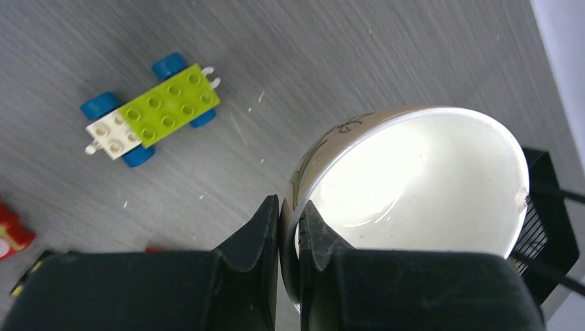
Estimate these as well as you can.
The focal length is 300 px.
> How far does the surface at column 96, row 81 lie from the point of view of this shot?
It's about 24.5 centimeters away.
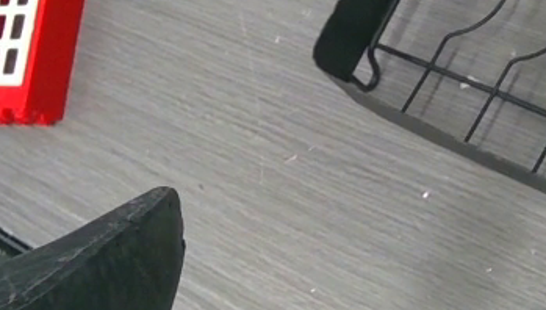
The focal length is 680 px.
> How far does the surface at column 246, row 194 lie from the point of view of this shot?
It's about 38.7 centimeters away.
